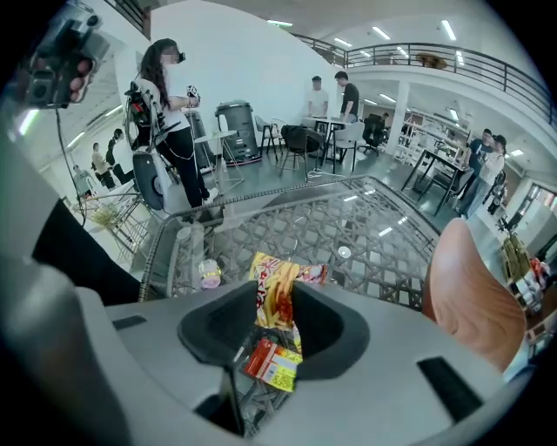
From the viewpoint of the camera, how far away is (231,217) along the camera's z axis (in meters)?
0.27

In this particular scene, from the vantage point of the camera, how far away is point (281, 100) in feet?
7.14

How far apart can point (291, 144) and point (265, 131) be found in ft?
3.25

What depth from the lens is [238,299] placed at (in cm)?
7.4

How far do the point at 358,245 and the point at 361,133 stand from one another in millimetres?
2211

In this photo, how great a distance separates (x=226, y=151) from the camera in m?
2.00

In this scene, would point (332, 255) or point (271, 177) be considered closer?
point (332, 255)

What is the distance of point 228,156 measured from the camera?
2.06 m

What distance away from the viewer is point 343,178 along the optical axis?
14.36 inches

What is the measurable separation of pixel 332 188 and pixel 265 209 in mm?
190

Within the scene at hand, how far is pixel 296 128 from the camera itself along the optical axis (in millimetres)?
1244

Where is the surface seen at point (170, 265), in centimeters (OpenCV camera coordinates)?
(-19.1, 8.2, 19.3)

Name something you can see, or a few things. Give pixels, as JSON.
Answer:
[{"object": "packet", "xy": [278, 291]}]

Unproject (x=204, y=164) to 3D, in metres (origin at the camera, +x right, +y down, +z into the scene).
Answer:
(-1.267, -0.993, 2.083)

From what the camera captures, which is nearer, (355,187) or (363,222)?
(363,222)

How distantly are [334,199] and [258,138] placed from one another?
2.64 m

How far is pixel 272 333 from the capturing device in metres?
0.13

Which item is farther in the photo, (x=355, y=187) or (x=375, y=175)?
(x=375, y=175)
